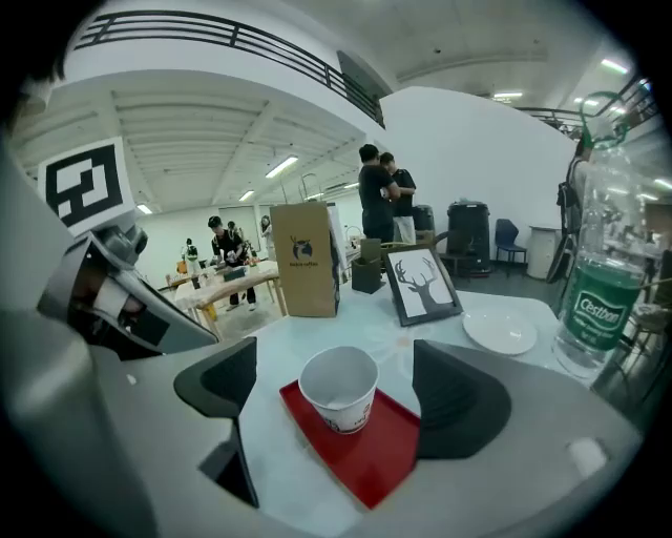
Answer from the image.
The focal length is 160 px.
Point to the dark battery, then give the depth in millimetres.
not in view

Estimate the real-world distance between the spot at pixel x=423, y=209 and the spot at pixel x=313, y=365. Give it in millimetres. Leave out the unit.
2545

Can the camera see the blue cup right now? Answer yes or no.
no

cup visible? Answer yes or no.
yes

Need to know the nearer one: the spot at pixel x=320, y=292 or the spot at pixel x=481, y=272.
spot at pixel x=320, y=292

